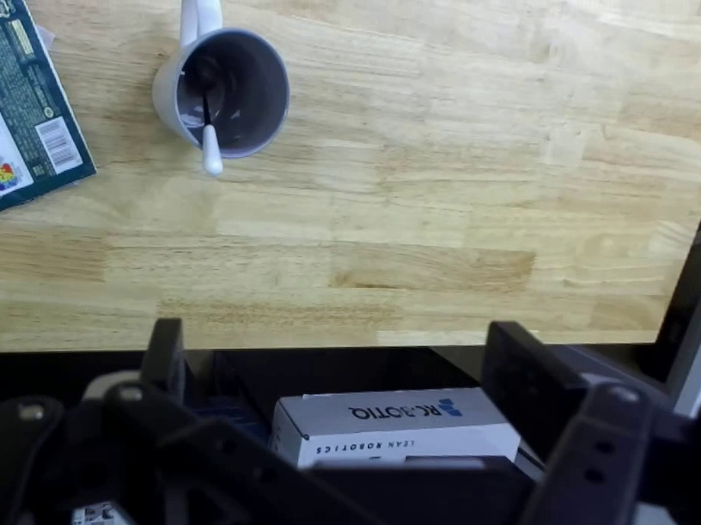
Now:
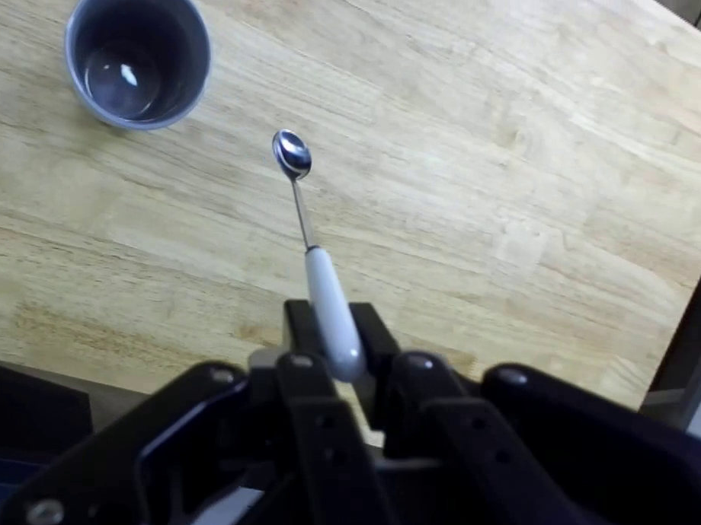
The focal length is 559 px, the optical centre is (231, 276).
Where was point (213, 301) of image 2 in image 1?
[310, 262]
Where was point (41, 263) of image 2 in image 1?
[169, 267]
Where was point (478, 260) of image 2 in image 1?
[528, 170]
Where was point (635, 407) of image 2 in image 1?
[679, 263]
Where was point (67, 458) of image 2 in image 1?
on the gripper
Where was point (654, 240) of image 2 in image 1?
[687, 109]
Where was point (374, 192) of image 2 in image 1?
[429, 135]
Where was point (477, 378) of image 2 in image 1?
[541, 269]
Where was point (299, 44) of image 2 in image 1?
[345, 21]
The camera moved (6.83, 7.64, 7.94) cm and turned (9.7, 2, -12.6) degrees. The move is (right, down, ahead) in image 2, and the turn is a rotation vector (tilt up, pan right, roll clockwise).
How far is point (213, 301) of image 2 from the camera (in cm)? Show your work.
Same point in image 1: (310, 262)
Lens distortion: small
With the camera's turn undone = (310, 262) rotated by (-9.7, -2, 12.6) degrees = (282, 372)
Parallax in y = 372 - 301 = 71 px
Pixels from centre = 372 - 276 = 96 px
Depth = (focal length × move down - pixels from centre × move ahead) / parallax = (559 × 7.64 - 96 × 7.94) / 71 = (4270.76 - 762.24) / 71 = 3508.52 / 71 = 49.4 cm
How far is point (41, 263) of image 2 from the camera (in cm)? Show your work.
Same point in image 1: (169, 267)
Lens distortion: small
With the camera's turn undone = (169, 267) rotated by (-9.7, -2, 12.6) degrees = (142, 346)
Parallax in x = 142 - 41 = 101 px
Pixels from centre = 142 - 231 = -89 px
Depth = (focal length × move right - pixels from centre × move ahead) / parallax = (559 × 6.83 - (-89) × 7.94) / 101 = (3817.97 - (-706.66)) / 101 = 4524.63 / 101 = 44.8 cm
